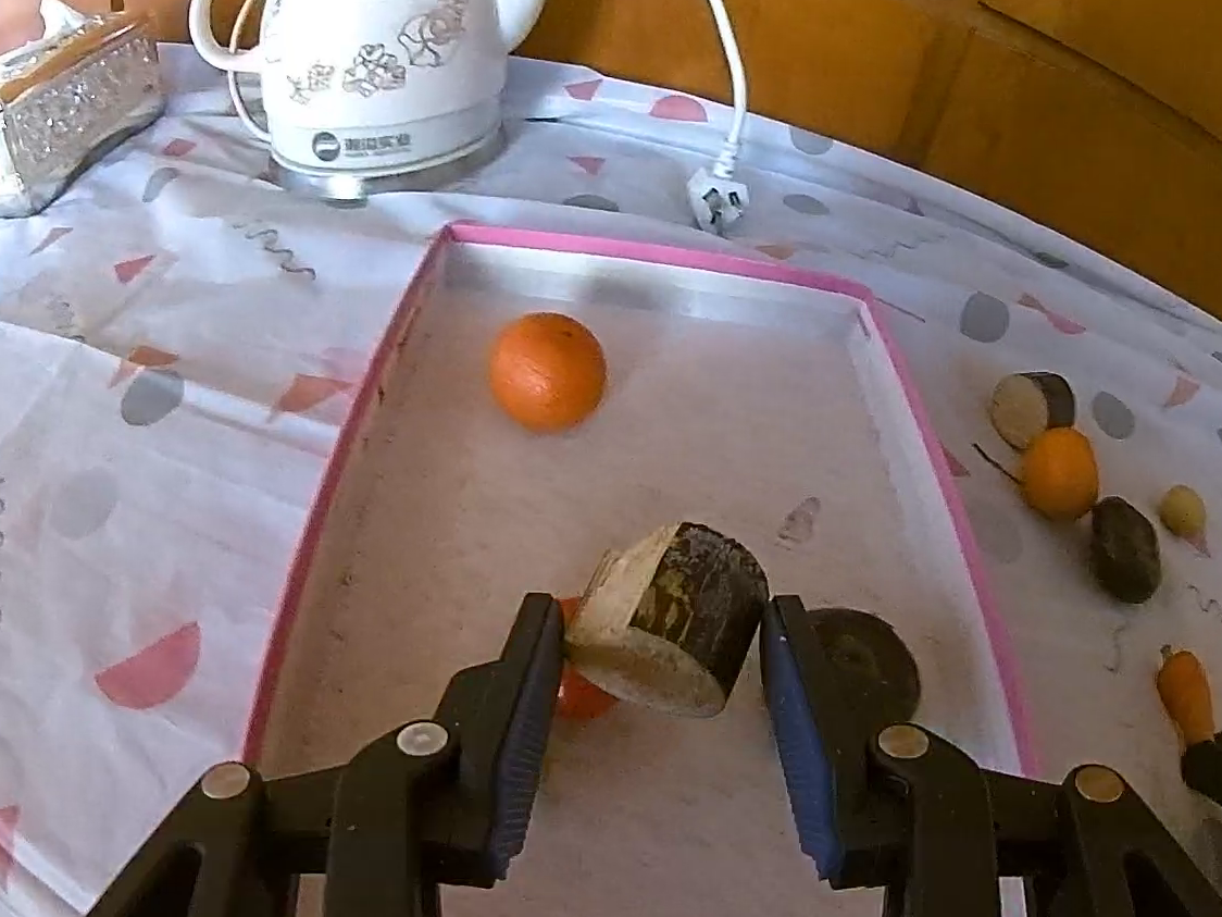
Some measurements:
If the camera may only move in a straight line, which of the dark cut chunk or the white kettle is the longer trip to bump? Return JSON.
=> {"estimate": "the white kettle"}
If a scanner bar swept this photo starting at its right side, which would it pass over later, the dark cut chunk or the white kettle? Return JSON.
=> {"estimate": "the white kettle"}
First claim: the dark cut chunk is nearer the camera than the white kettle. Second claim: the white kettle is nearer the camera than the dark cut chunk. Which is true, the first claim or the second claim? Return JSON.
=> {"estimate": "the first claim"}
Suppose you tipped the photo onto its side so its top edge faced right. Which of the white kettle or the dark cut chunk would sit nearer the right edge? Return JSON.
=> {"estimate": "the white kettle"}
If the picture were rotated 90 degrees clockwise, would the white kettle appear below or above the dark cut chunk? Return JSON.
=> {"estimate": "above"}
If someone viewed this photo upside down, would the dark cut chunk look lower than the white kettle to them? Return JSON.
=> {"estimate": "no"}
